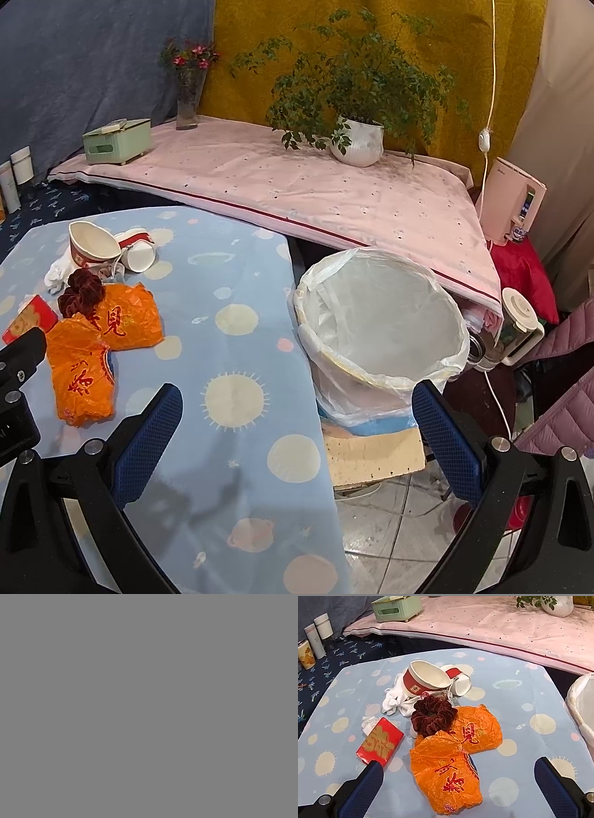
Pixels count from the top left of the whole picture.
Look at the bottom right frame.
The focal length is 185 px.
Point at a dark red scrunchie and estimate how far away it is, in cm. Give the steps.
Location: (433, 714)
Endpoints: (422, 736), (442, 697)
Apparent size = √((442 - 422)² + (736 - 697)²) = 44 px
Real size ≈ 7.1 cm
Distance = focal length × real size / apparent size = 185 × 7.1 / 44 = 29.9 cm
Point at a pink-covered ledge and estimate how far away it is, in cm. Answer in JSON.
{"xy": [502, 628], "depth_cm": 57.5}
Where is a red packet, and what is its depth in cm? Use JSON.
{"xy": [380, 743], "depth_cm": 30.0}
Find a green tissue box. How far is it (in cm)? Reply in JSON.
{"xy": [396, 606], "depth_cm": 63.4}
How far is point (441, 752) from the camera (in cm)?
27.2
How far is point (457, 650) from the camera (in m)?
0.549
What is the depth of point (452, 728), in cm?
29.6
